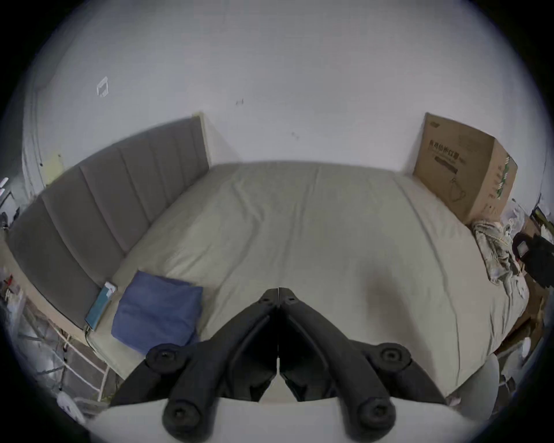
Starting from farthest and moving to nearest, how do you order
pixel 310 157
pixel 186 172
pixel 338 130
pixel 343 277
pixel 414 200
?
pixel 310 157 → pixel 338 130 → pixel 186 172 → pixel 414 200 → pixel 343 277

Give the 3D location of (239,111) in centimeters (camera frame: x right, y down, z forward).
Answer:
(-22.8, -67.7, 83.9)

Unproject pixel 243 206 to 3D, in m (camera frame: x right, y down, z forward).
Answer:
(-0.127, -0.061, 0.603)

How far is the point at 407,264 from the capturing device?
36.0 cm

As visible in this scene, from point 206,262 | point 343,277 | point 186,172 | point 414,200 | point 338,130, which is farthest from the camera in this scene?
point 338,130

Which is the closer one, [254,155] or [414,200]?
[414,200]

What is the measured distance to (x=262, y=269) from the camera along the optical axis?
0.384 m

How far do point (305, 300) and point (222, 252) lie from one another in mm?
251

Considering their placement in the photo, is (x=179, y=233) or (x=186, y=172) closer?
(x=179, y=233)

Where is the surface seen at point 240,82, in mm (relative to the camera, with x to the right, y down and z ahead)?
(-218, -822, 720)

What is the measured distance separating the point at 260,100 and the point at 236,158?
42.0 centimetres

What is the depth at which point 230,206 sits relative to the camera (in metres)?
0.606

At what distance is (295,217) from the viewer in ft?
1.775

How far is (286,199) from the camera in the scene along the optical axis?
2.063 feet

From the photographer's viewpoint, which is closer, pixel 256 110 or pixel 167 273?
pixel 167 273

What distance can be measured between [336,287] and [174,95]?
136.4 centimetres

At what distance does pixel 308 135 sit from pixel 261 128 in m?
0.292

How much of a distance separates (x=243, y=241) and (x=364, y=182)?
2.243 ft

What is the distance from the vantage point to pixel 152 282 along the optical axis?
1.076 feet

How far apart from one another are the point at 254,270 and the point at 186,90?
116.8 cm

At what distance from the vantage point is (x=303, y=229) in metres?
0.492

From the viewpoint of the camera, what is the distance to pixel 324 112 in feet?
2.637

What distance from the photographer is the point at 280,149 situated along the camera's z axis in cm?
98.2
